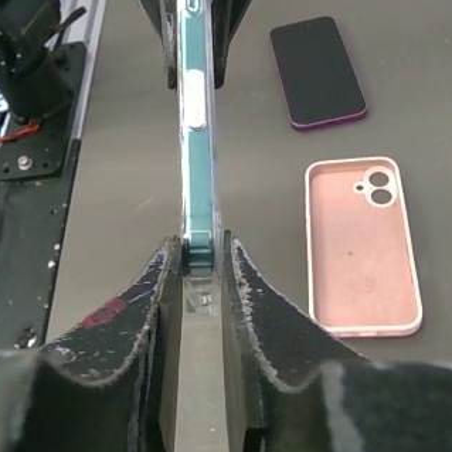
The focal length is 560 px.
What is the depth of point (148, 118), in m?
0.559
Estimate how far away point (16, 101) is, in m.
0.545
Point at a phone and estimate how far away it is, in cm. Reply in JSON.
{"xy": [364, 289], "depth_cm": 39.9}
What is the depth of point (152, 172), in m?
0.513
